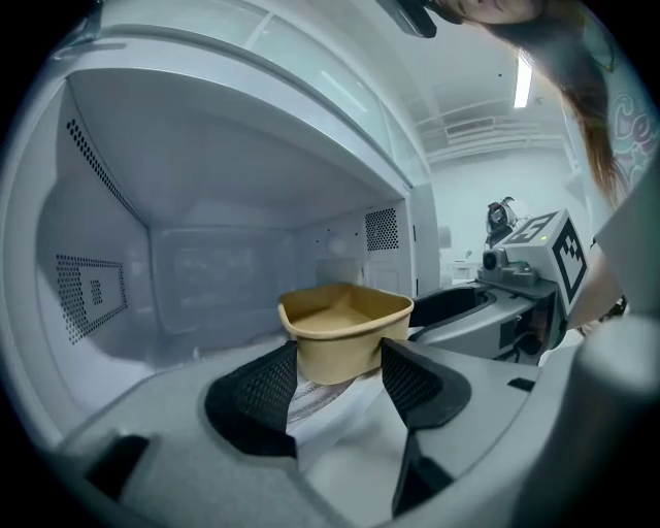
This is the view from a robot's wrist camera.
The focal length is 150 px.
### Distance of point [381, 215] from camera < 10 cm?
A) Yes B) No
B) No

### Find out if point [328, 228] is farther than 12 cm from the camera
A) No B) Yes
B) Yes

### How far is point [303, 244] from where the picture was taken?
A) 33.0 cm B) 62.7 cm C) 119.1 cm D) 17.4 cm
A) 33.0 cm

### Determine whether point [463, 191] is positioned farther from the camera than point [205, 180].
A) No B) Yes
B) Yes

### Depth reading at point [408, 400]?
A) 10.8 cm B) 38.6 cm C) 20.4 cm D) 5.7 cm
D) 5.7 cm

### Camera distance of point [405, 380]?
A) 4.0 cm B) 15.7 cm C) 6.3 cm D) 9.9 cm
C) 6.3 cm

